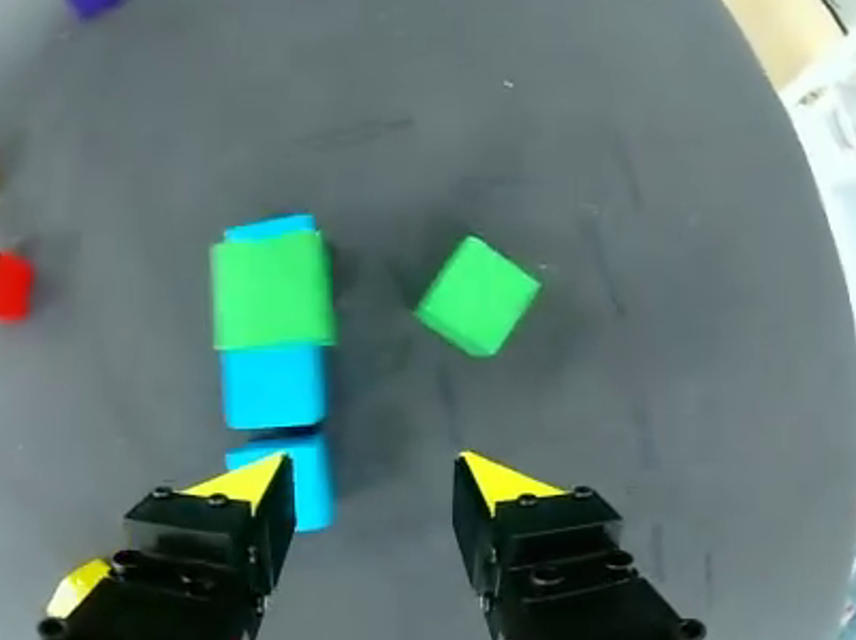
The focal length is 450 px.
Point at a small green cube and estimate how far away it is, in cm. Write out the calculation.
Location: (477, 299)
Endpoints: (449, 341), (505, 257)
Span in the image = √((505 − 449)² + (341 − 257)²) = 101 px
Real span ≈ 3.4 cm
Depth = focal length × real span ÷ span in the image = 450 × 3.4 ÷ 101 = 15.1 cm
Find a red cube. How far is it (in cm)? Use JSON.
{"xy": [7, 280], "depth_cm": 15.5}
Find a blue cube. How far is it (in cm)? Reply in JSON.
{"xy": [306, 451], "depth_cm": 13.8}
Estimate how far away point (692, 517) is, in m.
0.161
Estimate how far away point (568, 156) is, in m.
0.189
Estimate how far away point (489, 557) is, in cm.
7.6
